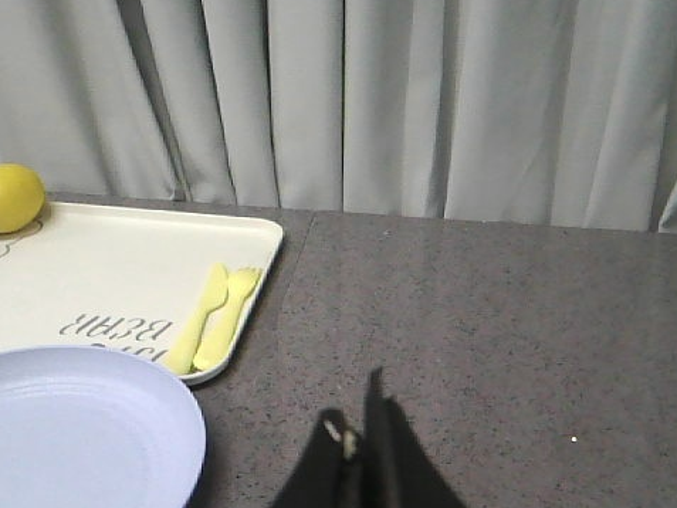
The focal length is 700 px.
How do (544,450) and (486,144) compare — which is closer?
(544,450)

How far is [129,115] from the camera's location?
2.460 feet

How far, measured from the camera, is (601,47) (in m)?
0.659

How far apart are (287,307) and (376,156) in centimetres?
21.7

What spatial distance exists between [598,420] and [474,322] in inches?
5.34

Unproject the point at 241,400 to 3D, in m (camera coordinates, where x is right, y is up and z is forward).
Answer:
(-0.069, -0.105, 0.497)

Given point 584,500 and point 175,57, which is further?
point 175,57

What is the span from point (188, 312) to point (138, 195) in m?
0.269

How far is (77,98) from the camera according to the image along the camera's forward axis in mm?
753

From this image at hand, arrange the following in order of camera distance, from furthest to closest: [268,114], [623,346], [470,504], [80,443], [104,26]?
[268,114], [104,26], [623,346], [80,443], [470,504]

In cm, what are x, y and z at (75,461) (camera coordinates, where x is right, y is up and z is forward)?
(-16.6, -13.1, 44.4)

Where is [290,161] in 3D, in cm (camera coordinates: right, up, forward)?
(-5.2, 10.0, 75.6)

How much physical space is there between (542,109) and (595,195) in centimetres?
11.0

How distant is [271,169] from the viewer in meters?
0.771

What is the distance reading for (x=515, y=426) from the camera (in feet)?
1.573

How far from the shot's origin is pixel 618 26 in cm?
64.1

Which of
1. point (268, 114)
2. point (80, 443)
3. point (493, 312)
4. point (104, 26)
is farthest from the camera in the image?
point (268, 114)

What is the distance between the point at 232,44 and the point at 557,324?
0.408 meters

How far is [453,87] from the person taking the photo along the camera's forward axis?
2.276ft

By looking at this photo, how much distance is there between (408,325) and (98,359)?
0.800 ft

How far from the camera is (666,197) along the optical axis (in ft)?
2.439

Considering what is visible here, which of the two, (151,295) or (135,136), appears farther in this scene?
(135,136)

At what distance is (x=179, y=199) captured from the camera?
0.795m
